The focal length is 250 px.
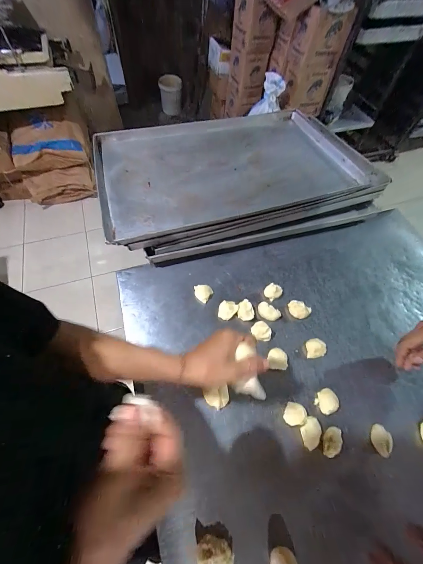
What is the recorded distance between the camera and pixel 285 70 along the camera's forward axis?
67.37 inches

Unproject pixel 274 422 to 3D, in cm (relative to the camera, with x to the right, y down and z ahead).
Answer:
(12.4, 27.8, 49.9)

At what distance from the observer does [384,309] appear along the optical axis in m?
0.637

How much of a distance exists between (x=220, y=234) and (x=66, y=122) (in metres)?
1.656

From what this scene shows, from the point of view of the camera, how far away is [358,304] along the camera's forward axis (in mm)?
641

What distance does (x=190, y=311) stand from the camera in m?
0.606

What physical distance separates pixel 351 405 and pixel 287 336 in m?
0.185

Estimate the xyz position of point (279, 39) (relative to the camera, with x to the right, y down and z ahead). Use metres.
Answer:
(0.415, -1.484, 1.544)

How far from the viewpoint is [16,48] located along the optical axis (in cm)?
131.2

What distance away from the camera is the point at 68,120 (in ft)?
5.387

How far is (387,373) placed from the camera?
1.834 ft

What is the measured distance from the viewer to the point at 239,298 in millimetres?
632

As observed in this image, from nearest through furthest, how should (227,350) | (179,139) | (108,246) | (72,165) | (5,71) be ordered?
(227,350)
(179,139)
(5,71)
(72,165)
(108,246)

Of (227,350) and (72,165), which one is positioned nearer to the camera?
(227,350)

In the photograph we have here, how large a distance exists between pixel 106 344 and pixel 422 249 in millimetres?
887

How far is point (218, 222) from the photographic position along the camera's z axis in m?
0.636

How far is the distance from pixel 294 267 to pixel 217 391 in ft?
1.249

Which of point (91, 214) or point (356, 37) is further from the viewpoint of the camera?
point (91, 214)

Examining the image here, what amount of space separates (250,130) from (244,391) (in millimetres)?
880

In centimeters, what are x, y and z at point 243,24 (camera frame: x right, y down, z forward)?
(19.2, -156.6, 153.5)

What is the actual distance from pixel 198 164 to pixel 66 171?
4.759 ft

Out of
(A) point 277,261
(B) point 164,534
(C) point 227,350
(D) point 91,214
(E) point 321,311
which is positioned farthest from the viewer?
(D) point 91,214

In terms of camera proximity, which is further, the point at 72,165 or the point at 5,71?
the point at 72,165
